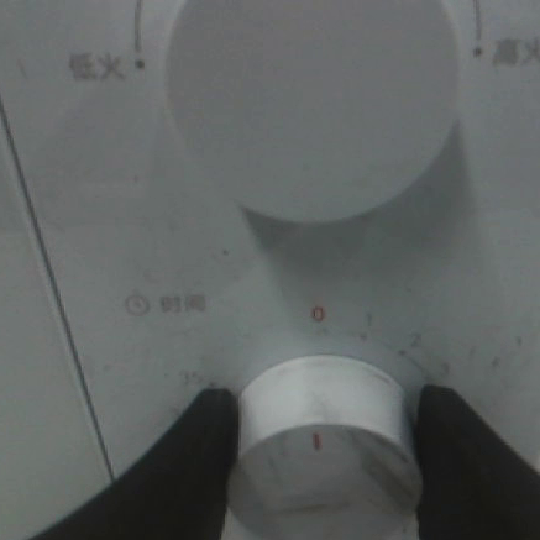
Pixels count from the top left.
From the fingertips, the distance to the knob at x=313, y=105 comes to 2.7 in.
